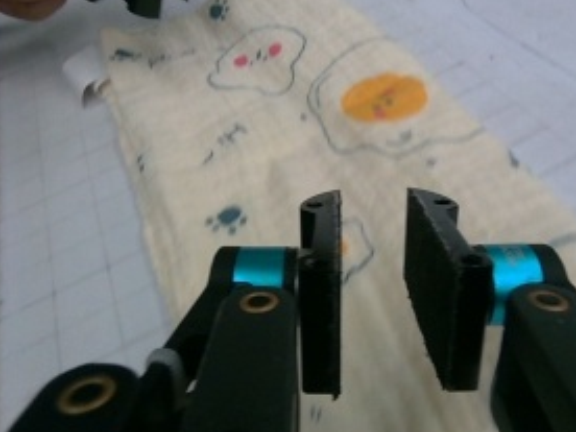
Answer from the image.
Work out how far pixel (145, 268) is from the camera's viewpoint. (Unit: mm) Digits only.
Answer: 190
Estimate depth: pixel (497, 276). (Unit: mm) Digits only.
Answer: 73
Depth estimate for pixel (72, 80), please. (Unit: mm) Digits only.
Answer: 281
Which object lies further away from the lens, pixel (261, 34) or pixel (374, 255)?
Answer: pixel (261, 34)
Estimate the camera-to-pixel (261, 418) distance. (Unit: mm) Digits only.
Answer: 49
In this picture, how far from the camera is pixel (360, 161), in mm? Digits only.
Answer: 196
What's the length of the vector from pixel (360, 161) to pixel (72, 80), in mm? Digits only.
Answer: 190
